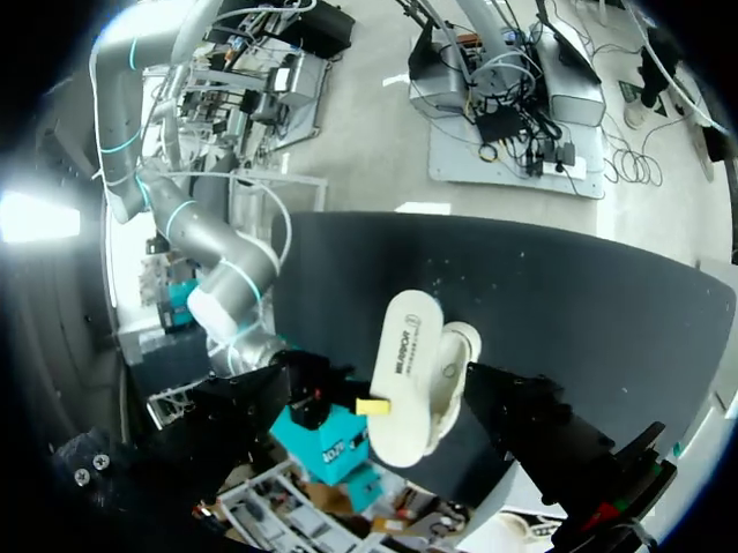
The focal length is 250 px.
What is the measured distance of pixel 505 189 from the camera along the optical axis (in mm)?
883

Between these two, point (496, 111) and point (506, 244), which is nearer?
point (506, 244)

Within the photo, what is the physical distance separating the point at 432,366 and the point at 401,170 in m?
1.18

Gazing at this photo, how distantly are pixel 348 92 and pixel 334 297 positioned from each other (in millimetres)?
1568

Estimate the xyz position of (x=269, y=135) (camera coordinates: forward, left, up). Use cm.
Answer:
(191.7, 95.5, 134.9)

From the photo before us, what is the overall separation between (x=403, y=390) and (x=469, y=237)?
0.24 m

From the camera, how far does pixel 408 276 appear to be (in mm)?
429

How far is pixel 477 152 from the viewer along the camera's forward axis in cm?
86.8

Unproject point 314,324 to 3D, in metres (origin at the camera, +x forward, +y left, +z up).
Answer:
(0.626, 0.143, -0.127)

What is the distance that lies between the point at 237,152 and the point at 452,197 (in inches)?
106.15

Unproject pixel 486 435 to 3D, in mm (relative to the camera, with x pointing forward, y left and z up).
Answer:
(356, -225, -306)

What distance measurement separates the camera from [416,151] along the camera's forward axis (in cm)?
113.2

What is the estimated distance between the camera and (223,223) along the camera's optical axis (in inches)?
14.98

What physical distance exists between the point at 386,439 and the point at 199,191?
2085mm

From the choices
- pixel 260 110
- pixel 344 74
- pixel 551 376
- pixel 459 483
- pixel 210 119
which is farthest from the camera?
pixel 210 119

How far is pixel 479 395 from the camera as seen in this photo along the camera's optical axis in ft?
0.28

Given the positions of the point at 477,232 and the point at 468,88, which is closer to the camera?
the point at 477,232

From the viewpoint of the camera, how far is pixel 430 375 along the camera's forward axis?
0.778ft

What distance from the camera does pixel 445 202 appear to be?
1079mm

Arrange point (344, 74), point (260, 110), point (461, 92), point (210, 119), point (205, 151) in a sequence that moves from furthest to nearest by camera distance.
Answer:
point (205, 151) > point (210, 119) > point (260, 110) > point (344, 74) > point (461, 92)

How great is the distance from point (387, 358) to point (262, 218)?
7.417 feet

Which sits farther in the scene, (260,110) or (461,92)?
(260,110)

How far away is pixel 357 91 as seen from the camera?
1.31 m
